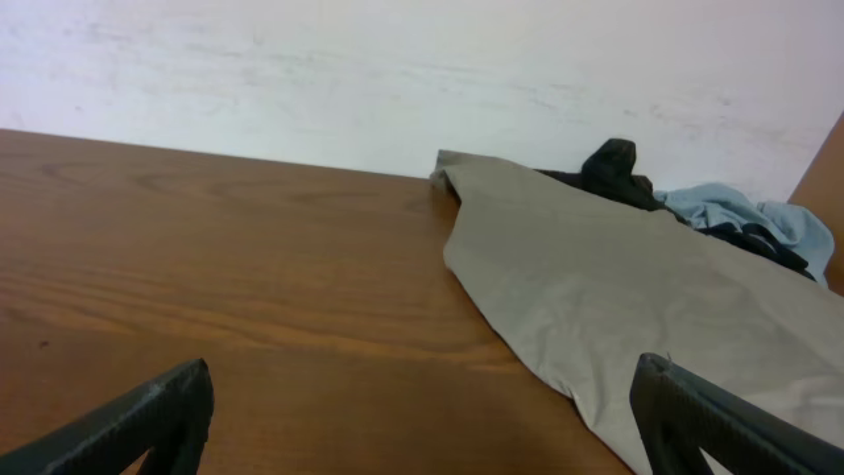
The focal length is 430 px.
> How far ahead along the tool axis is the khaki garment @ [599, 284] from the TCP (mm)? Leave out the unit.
250
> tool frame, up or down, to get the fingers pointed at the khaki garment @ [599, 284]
down
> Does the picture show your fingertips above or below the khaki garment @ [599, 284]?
below
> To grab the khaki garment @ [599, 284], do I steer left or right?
right
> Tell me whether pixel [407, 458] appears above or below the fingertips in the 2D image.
below
